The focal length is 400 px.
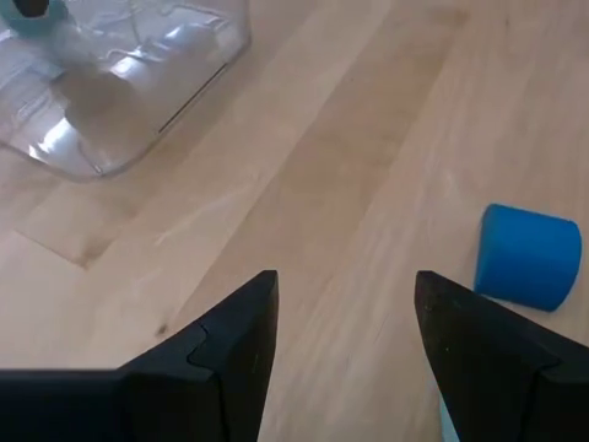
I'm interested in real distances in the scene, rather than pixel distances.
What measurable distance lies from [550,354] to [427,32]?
0.232m

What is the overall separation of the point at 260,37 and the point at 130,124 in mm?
99

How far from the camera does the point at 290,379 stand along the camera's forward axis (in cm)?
14.0

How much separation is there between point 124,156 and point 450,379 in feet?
0.595

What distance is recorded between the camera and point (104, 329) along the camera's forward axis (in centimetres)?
15.5

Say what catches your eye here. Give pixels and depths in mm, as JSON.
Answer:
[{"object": "short blue cylinder", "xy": [530, 255], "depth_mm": 140}]

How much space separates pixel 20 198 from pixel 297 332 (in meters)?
0.150

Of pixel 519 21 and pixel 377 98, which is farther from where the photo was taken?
pixel 519 21

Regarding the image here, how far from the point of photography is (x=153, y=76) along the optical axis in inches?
9.30

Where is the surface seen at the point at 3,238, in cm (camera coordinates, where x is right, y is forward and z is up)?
(-13.2, 18.2, -0.8)

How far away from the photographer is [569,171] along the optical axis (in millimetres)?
179

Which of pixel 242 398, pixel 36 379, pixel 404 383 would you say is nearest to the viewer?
pixel 36 379

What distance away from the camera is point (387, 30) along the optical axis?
0.809 ft

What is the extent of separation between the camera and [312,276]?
0.528 ft

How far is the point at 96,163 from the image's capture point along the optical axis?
0.662ft

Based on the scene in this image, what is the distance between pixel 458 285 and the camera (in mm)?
92

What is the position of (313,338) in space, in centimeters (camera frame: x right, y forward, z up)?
(0.7, 14.7, -4.4)

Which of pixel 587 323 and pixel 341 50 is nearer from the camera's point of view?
pixel 587 323
